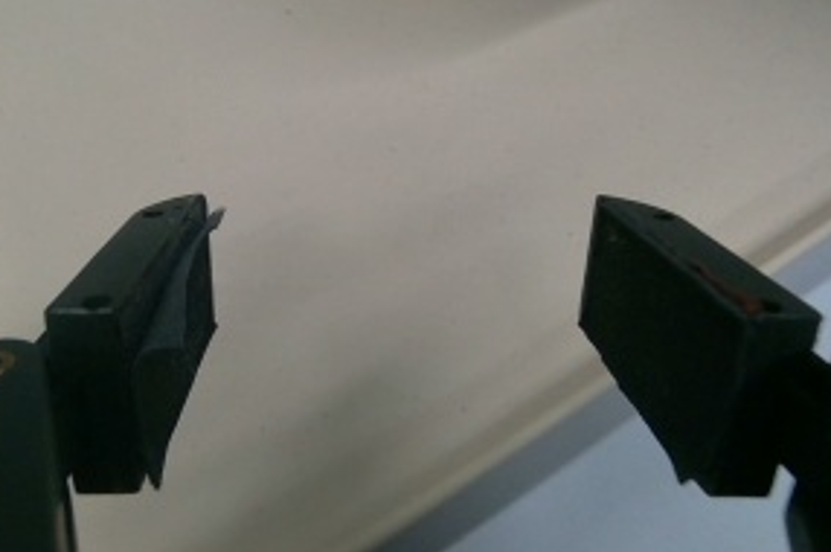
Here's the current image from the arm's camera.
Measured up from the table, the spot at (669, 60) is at 0 cm.
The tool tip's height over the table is 4 cm.
